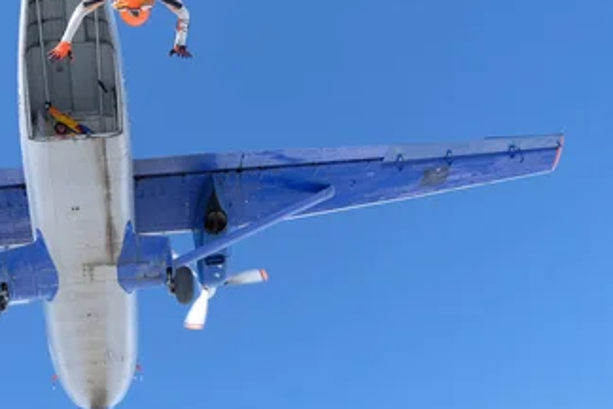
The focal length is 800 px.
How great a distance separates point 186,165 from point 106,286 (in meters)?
3.00

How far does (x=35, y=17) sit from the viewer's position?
11895mm

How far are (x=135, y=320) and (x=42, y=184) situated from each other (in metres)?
4.36

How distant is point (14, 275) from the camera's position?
44.7 ft

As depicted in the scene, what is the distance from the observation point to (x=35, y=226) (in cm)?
1335

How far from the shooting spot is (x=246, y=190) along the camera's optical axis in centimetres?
1652

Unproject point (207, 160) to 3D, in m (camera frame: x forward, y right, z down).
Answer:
(15.88, -1.99, -0.89)

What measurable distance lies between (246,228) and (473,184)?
6.67 metres

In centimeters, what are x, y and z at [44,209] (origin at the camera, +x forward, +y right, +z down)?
(1291, -434, 8)

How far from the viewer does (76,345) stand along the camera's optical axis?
50.7 ft

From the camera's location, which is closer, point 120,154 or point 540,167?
point 120,154

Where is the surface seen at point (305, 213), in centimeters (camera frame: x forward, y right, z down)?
(1735, -3, 18)

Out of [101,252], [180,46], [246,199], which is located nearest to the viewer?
[180,46]

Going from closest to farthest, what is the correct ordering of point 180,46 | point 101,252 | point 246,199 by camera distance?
1. point 180,46
2. point 101,252
3. point 246,199

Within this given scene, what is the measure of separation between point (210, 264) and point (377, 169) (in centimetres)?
428

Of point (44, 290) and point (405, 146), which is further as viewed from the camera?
point (405, 146)

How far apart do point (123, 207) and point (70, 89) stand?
2.15 m

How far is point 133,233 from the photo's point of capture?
1376 cm

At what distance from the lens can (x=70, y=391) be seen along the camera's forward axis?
1651 cm

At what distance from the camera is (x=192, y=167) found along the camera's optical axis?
16.0 metres

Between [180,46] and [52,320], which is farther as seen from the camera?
[52,320]

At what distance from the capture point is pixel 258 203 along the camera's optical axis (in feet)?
54.9

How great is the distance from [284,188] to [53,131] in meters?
5.77
